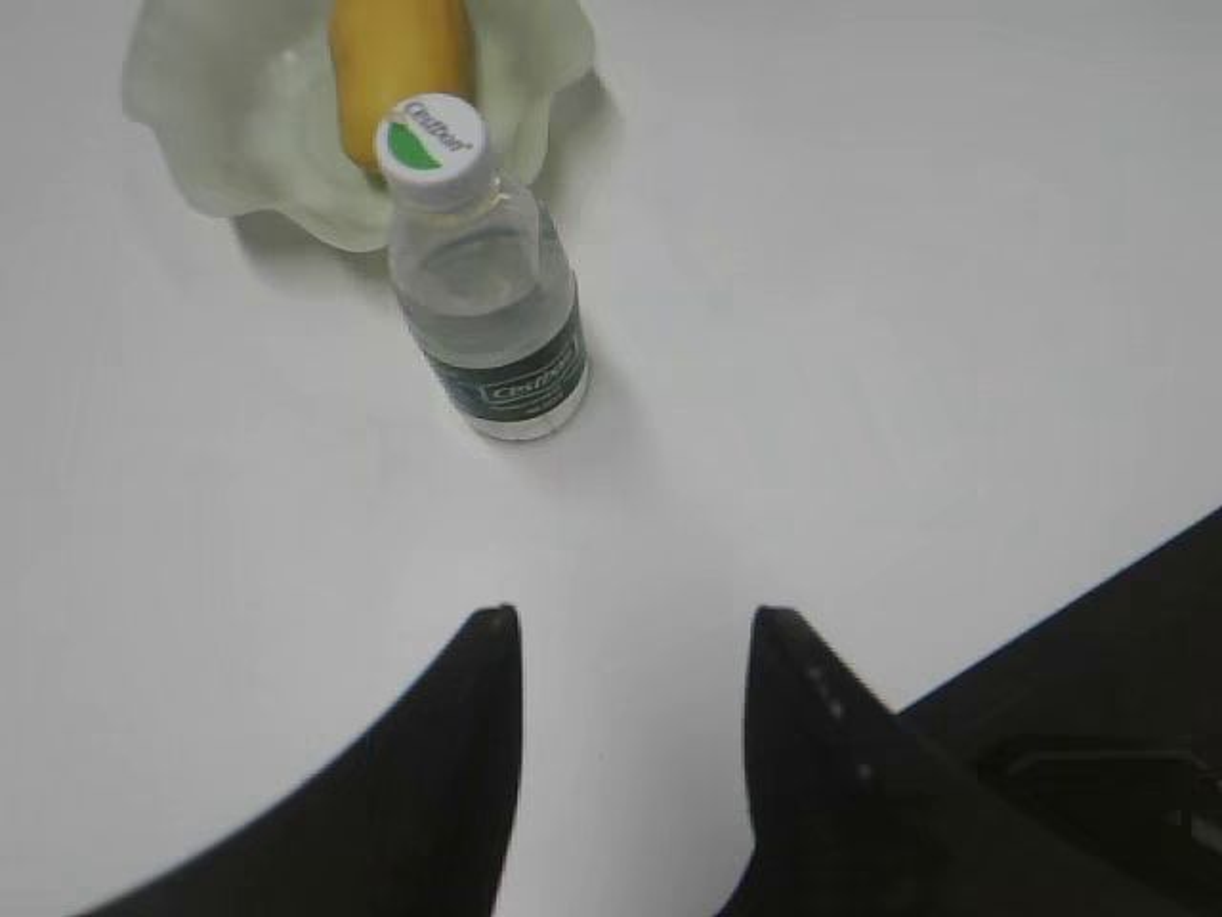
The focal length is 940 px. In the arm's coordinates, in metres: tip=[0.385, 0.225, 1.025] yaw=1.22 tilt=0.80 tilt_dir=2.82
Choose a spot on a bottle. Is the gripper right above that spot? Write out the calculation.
Bottle: at (482, 276)
Going straight down, the gripper lands at: (643, 804)
Gap right in the image ≈ -0.049 m
Gap up in the image ≈ 0.148 m
Image right, in the arm's axes = (cos(yaw), sin(yaw)) = (cos(1.22), sin(1.22)) = (0.344, 0.939)
Image up, in the arm's axes = (-sin(yaw), cos(yaw)) = (-0.939, 0.344)
Move = gap right * image right + gap up * image up = -0.049 * (0.344, 0.939) + 0.148 * (-0.939, 0.344) = (-0.156, 0.005) m
New position = tip + move = (0.385, 0.225) + (-0.156, 0.005) = (0.229, 0.230) m
Length of the move = sqrt((-0.156)^2 + 0.005^2) = 0.156 m
Lined up (within 0.02 m)? 0.156 >= 0.02, so no
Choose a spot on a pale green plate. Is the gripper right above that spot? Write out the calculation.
Pale green plate: at (231, 81)
Going straight down, the gripper lands at: (643, 804)
Gap right in the image ≈ -0.201 m
Gap up in the image ≈ 0.331 m
Image right, in the arm's axes = (cos(yaw), sin(yaw)) = (cos(1.22), sin(1.22)) = (0.344, 0.939)
Image up, in the arm's axes = (-sin(yaw), cos(yaw)) = (-0.939, 0.344)
Move = gap right * image right + gap up * image up = -0.201 * (0.344, 0.939) + 0.331 * (-0.939, 0.344) = (-0.380, -0.075) m
New position = tip + move = (0.385, 0.225) + (-0.380, -0.075) = (0.005, 0.150) m
Length of the move = sqrt((-0.380)^2 + (-0.075)^2) = 0.387 m
Lined up (within 0.02 m)? 0.387 >= 0.02, so no
